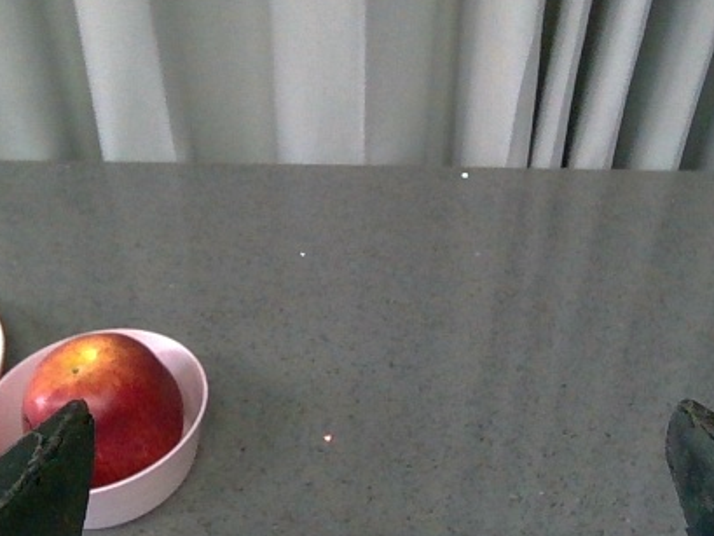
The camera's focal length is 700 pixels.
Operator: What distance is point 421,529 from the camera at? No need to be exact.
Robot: 36 cm
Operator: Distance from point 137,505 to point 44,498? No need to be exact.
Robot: 29 cm
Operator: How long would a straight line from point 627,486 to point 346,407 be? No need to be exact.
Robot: 16 cm
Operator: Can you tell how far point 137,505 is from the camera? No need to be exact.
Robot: 35 cm
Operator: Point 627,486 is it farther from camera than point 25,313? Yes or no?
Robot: no
